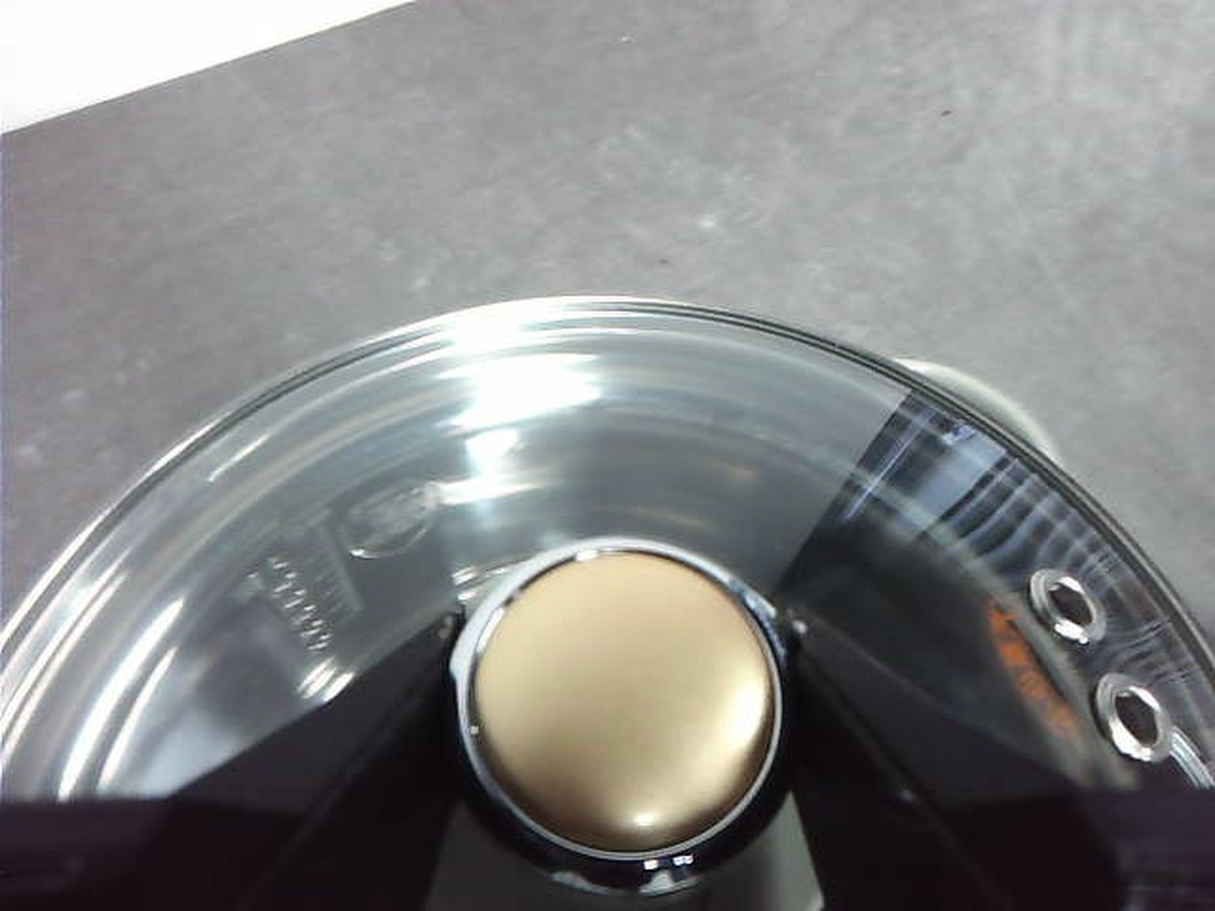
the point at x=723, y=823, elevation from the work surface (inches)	8
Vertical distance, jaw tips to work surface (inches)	7
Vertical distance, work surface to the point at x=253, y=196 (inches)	0
